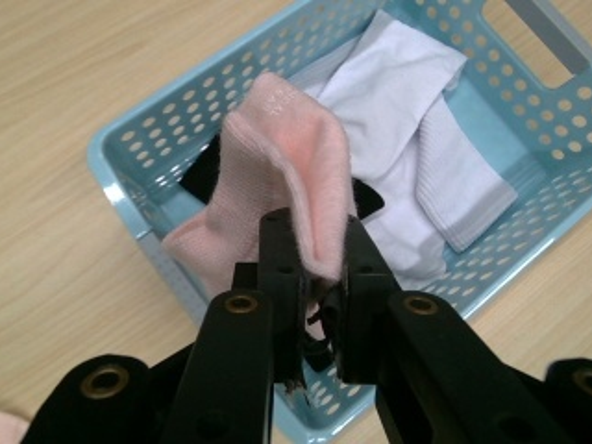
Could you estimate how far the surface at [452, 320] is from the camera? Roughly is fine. 3 inches.
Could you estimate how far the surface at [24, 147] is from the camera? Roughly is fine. 12 inches.
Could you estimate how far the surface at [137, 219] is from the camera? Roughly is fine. 8 inches.
